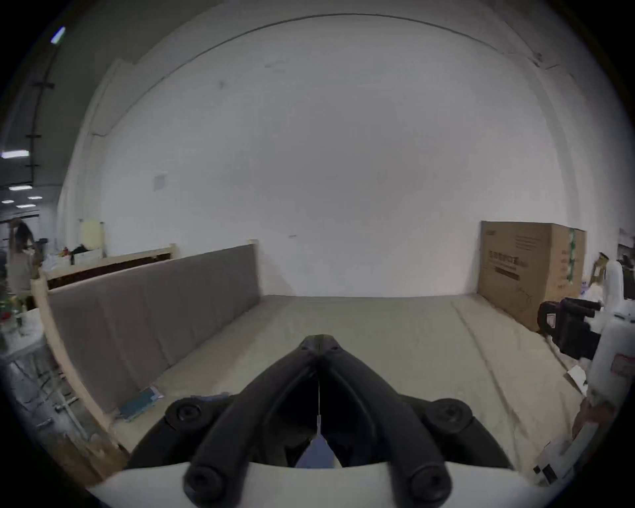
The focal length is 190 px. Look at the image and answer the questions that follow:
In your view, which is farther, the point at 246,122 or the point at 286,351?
the point at 246,122

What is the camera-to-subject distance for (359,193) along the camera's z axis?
1060mm

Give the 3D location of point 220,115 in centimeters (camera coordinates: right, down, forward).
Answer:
(-79.7, -113.9, 112.8)

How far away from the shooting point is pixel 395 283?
3.590ft

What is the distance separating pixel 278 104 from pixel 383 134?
2.519 ft

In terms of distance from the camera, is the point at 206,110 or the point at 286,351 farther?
the point at 206,110

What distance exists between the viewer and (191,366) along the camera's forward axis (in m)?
0.482

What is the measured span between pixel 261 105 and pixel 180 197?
3.352 ft

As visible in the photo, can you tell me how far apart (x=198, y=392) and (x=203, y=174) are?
1.465 m

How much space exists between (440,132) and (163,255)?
7.526ft

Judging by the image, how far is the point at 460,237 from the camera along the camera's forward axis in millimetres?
972

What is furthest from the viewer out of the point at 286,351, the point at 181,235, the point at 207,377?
the point at 181,235

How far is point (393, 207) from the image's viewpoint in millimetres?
1035

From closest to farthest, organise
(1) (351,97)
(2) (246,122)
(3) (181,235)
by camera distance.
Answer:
1. (1) (351,97)
2. (2) (246,122)
3. (3) (181,235)

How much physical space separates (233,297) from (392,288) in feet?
3.025

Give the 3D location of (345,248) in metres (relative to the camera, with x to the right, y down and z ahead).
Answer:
(0.167, -0.036, 1.125)

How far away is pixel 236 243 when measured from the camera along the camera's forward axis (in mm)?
1260

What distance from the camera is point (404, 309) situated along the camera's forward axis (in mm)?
921

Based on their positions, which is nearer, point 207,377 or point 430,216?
point 207,377

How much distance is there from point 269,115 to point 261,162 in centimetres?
36.7

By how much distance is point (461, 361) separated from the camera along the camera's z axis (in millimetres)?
442

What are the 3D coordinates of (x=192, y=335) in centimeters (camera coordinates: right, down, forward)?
(-49.2, 32.0, 59.2)

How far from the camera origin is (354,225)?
1093 millimetres
